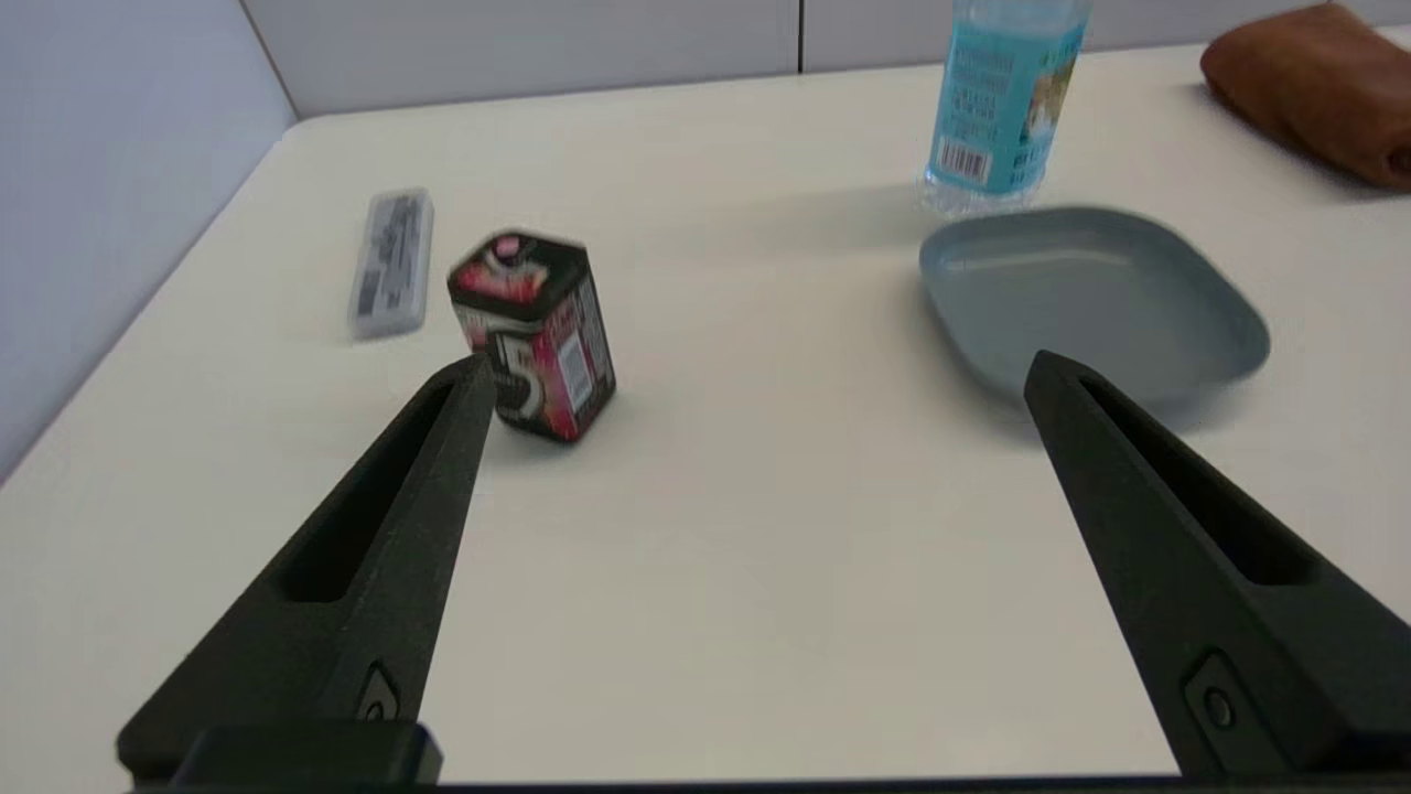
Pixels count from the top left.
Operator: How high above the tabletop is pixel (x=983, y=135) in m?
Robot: 0.054
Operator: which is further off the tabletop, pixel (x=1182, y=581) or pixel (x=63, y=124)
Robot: pixel (x=1182, y=581)
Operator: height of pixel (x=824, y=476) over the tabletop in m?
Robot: 0.000
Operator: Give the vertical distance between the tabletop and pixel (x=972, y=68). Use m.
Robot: 0.086
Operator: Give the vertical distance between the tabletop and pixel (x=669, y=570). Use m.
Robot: 0.000
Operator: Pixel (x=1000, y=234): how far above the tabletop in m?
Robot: 0.017
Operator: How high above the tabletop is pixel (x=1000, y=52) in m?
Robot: 0.096
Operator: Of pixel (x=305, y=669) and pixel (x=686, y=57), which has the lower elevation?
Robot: pixel (x=686, y=57)
